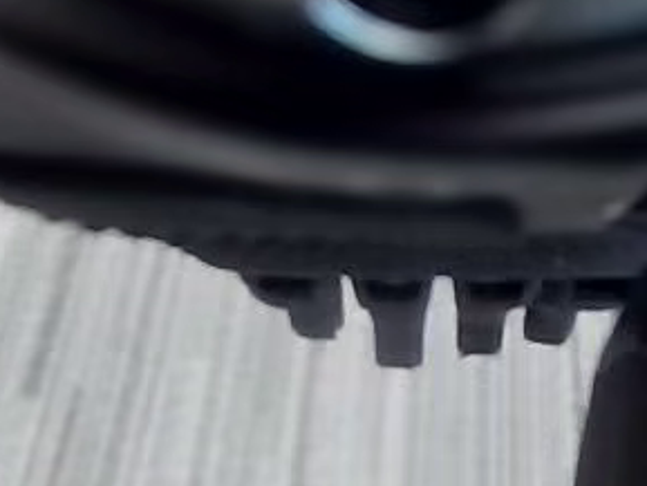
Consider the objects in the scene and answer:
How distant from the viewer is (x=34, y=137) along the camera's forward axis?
0.184ft

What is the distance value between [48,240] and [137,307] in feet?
0.30

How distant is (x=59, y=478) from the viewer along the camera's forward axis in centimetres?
54.8

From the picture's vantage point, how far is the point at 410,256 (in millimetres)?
64

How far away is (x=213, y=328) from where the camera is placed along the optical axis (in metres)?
0.61

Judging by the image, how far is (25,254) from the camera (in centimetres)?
62.2

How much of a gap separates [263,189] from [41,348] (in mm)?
584

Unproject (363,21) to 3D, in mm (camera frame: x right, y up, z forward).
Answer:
(3, 15, 50)

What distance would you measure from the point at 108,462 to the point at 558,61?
57.3 cm

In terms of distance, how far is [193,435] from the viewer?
569 millimetres

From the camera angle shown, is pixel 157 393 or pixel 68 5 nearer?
pixel 68 5

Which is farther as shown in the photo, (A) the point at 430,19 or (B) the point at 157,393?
(B) the point at 157,393

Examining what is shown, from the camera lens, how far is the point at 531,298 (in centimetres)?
7.7

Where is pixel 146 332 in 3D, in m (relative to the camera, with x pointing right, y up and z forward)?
(-0.146, -0.080, 0.603)

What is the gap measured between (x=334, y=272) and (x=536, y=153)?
3.1 cm

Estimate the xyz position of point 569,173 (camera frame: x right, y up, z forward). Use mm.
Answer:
(18, 5, 49)

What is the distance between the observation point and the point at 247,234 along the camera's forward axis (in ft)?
0.21

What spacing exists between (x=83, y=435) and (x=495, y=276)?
559mm

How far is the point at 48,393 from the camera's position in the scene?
576 mm

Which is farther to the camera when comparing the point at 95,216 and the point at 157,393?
the point at 157,393
